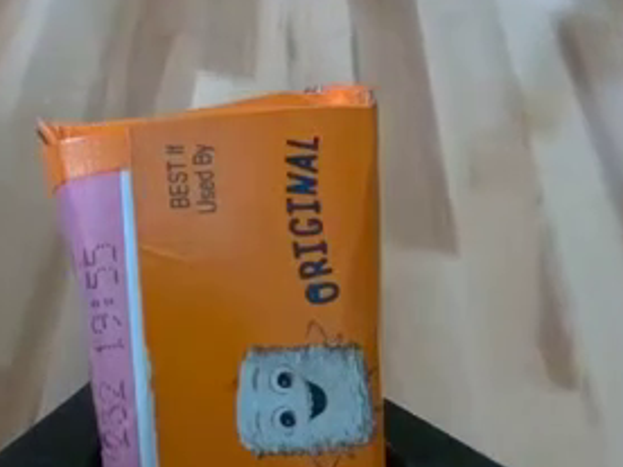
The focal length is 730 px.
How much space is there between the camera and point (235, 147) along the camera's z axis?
0.075m

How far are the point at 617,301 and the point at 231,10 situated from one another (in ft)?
0.855

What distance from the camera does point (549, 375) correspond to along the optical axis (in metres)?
0.335

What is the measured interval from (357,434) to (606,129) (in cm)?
42.1

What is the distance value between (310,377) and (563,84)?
438mm

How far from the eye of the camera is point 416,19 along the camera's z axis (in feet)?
1.584

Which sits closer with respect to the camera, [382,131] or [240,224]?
[240,224]

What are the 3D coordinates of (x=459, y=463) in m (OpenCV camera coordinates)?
(0.015, 0.024, 0.080)

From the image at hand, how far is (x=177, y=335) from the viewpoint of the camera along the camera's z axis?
0.072 m

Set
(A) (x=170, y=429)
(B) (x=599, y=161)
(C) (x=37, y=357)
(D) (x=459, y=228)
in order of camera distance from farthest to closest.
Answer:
(B) (x=599, y=161)
(D) (x=459, y=228)
(C) (x=37, y=357)
(A) (x=170, y=429)

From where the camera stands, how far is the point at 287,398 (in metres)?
0.073

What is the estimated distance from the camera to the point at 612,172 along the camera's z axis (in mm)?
433

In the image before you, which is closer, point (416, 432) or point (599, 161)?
point (416, 432)

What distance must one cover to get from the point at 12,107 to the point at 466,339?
242mm

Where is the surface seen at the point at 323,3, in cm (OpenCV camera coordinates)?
(0.5, -14.1, 47.0)

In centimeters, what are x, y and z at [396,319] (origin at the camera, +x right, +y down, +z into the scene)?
(3.5, 3.8, 33.2)

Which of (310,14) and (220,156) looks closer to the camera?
(220,156)

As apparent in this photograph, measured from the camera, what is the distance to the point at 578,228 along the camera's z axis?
0.397 m

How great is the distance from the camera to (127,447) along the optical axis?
0.071 metres

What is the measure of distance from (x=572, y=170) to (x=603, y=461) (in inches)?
6.62

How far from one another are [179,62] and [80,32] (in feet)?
0.191

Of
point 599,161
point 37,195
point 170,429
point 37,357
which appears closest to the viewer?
point 170,429

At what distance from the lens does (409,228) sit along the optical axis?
36.8 centimetres
